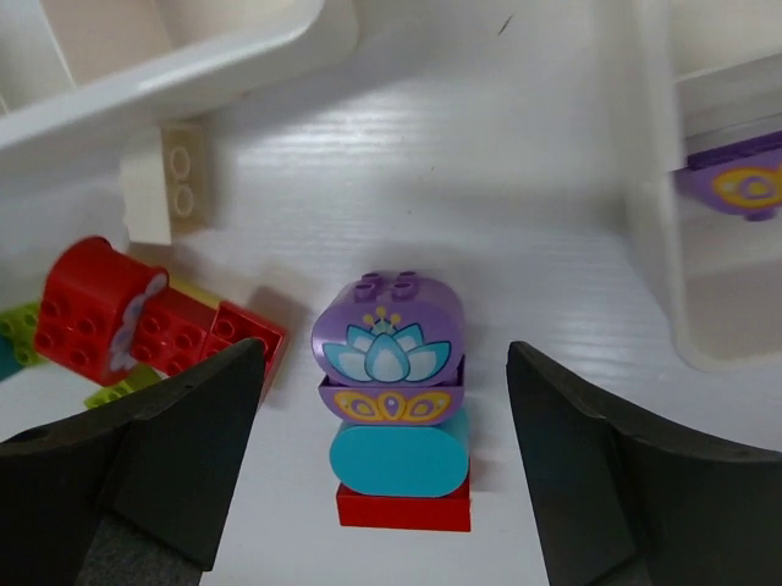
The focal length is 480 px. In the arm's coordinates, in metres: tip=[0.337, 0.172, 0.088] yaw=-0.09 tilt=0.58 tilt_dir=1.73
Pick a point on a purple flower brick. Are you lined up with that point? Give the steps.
Purple flower brick: pixel (389, 330)
Going straight down, the gripper lands at: (405, 305)
Offset right in the picture ~ -0.006 m
Offset up in the picture ~ -0.011 m
Picture right, in the arm's axes = (cos(yaw), sin(yaw)) = (cos(-0.09), sin(-0.09)) = (0.996, -0.090)
Picture up, in the arm's axes = (-sin(yaw), cos(yaw)) = (0.090, 0.996)
Move = offset right * picture right + offset up * picture up = -0.006 * (0.996, -0.090) + (-0.011) * (0.090, 0.996) = (-0.007, -0.010) m
New position = tip + move = (0.337, 0.172) + (-0.007, -0.010) = (0.330, 0.162) m
Distance to move = sqrt((-0.007)**2 + (-0.010)**2) = 0.012 m
Lined up (within 0.02 m)? 0.012 < 0.02, so yes
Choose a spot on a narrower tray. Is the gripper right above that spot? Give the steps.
Narrower tray: pixel (660, 244)
Going straight down, the gripper lands at: (405, 305)
Offset right in the picture ~ 0.084 m
Offset up in the picture ~ 0.032 m
Picture right, in the arm's axes = (cos(yaw), sin(yaw)) = (cos(-0.09), sin(-0.09)) = (0.996, -0.090)
Picture up, in the arm's axes = (-sin(yaw), cos(yaw)) = (0.090, 0.996)
Move = offset right * picture right + offset up * picture up = 0.084 * (0.996, -0.090) + 0.032 * (0.090, 0.996) = (0.087, 0.024) m
New position = tip + move = (0.337, 0.172) + (0.087, 0.024) = (0.424, 0.196) m
Distance to move = sqrt(0.087**2 + 0.024**2) = 0.090 m
Lined up (within 0.02 m)? 0.090 >= 0.02, so no
